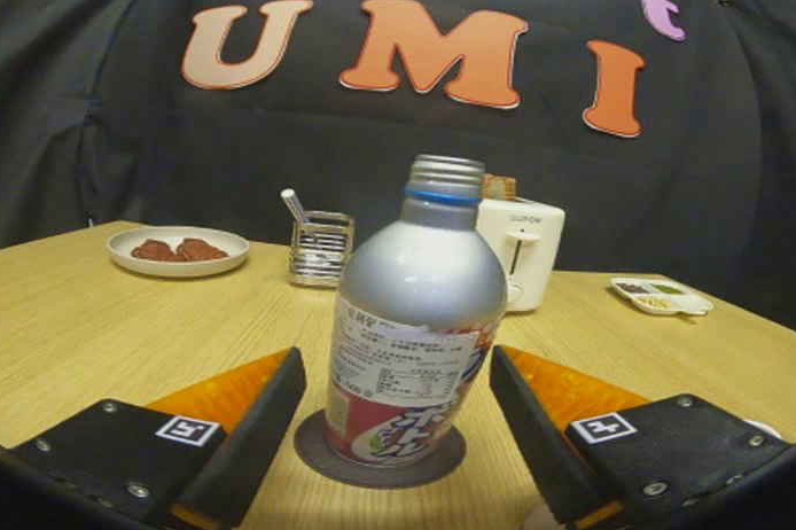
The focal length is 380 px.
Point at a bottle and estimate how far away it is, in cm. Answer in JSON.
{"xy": [415, 319], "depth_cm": 12.9}
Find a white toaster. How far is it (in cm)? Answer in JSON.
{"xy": [522, 249], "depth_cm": 41.6}
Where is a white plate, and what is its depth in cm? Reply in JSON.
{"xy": [179, 249], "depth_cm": 47.9}
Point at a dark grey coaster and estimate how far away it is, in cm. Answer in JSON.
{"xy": [330, 462], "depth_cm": 16.4}
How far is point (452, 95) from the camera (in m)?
0.704
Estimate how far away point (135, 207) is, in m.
0.820
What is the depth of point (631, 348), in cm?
34.3
